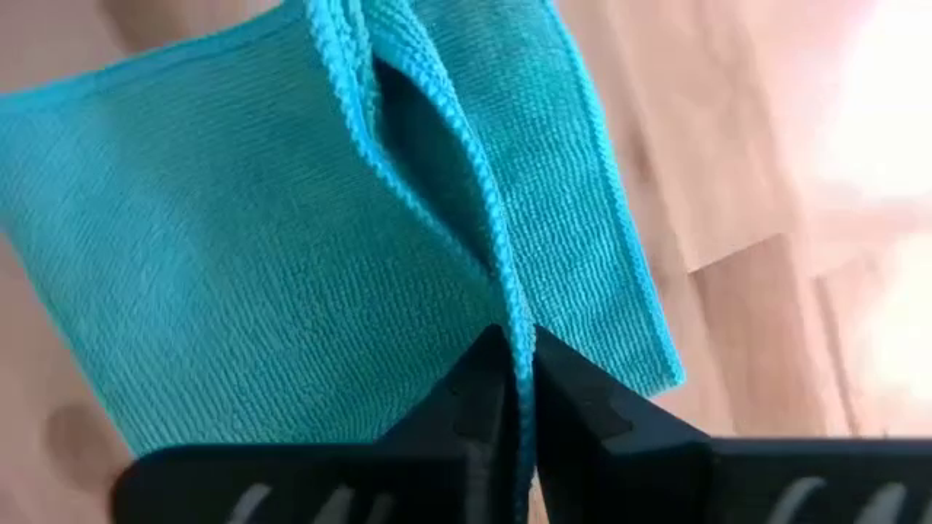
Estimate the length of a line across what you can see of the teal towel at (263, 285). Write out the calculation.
Actual span ≈ 16.8 cm
Opposite edges: (71, 346), (617, 174)
Apparent span = √((617 - 71)² + (346 - 174)²) = 572 px
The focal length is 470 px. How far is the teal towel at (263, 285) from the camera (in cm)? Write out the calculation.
Distance from the camera = focal length · actual span / apparent span = 470 · 16.8 / 572 = 13.8 cm
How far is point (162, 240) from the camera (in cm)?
13.1
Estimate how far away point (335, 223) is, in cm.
13.6
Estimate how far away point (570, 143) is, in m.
0.14
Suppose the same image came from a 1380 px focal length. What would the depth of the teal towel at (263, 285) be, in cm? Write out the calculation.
Distance from the camera = focal length · actual span / apparent span = 1380 · 16.8 / 572 = 40.5 cm
